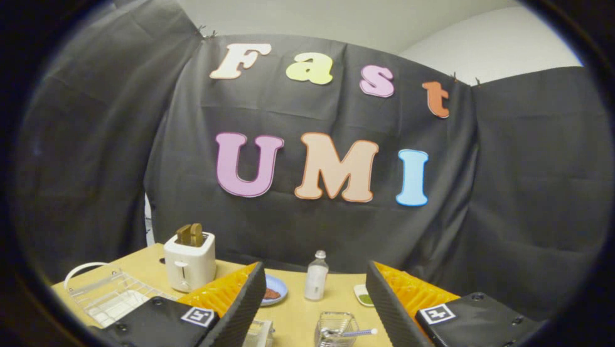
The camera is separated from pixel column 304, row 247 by 88 centimeters.
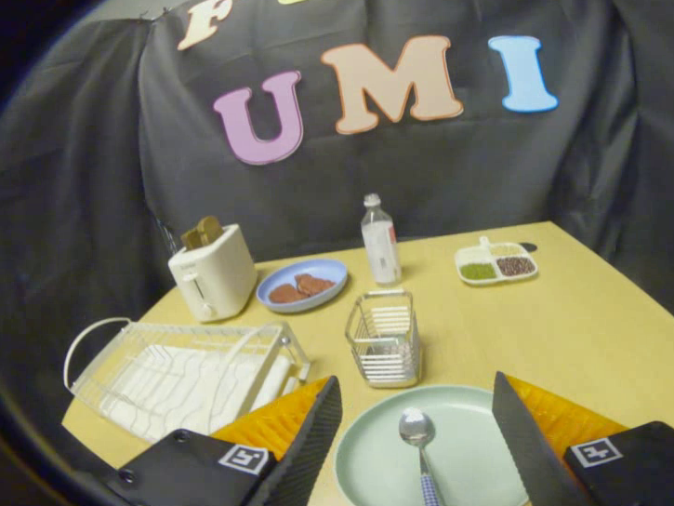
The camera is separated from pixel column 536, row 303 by 41 centimeters.
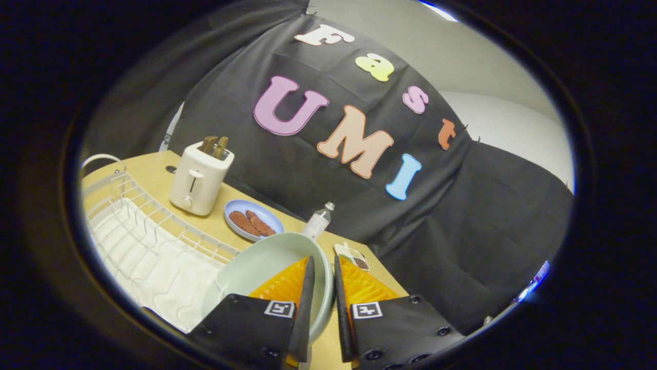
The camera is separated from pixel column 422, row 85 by 85 centimeters.
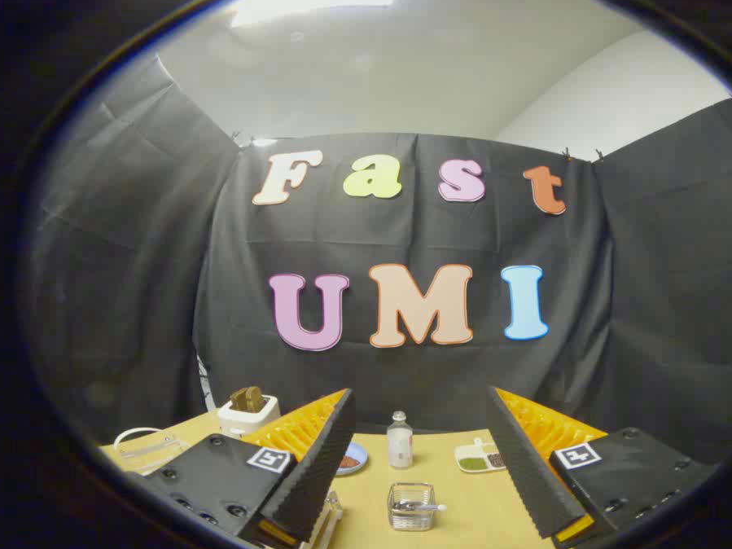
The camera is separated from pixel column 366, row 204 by 105 centimeters.
